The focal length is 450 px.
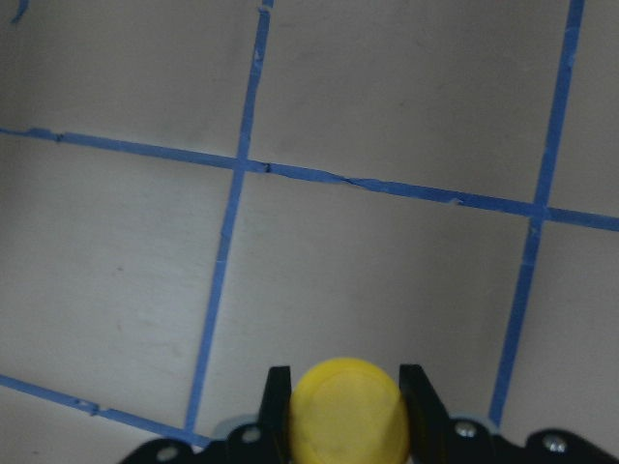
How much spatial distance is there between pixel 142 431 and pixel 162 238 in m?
0.176

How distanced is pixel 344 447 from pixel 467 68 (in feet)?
1.008

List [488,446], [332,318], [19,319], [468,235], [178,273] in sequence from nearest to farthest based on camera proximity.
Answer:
[488,446]
[468,235]
[332,318]
[178,273]
[19,319]

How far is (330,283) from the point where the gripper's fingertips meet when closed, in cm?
20.9

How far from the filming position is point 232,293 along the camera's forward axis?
15.19 inches

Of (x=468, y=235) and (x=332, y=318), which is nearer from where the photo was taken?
(x=468, y=235)

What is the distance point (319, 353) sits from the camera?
37.1 cm

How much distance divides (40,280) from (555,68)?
0.478 meters

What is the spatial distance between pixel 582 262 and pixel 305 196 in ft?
0.708

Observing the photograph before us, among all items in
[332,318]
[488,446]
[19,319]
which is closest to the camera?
[488,446]

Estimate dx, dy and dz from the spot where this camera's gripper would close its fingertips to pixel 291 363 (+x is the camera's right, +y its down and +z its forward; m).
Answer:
(-0.028, 0.052, 0.216)

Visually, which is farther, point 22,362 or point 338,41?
point 22,362

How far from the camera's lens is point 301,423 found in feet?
0.435

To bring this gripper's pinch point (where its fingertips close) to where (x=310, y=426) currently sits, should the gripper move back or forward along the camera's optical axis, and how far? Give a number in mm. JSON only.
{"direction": "back", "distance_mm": 28}

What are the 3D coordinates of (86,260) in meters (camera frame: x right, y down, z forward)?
(-0.207, 0.025, 0.414)

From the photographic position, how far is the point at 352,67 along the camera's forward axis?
363 mm

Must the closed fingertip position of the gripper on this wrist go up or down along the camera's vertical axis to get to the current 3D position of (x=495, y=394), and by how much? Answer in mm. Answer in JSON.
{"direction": "down", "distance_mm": 66}

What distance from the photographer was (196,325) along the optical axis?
0.393m

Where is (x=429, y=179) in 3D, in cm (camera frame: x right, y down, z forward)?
(9.3, -4.2, 35.2)

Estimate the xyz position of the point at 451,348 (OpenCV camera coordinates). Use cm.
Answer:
(11.0, 9.0, 35.0)

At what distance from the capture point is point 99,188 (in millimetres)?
410

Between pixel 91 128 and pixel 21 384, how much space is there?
25.4 centimetres

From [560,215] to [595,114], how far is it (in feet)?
0.253

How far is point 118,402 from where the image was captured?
0.410m

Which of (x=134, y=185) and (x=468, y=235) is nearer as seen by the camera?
(x=468, y=235)

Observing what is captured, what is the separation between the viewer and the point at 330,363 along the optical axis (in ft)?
0.485

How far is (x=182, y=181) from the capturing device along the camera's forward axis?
1.292 ft
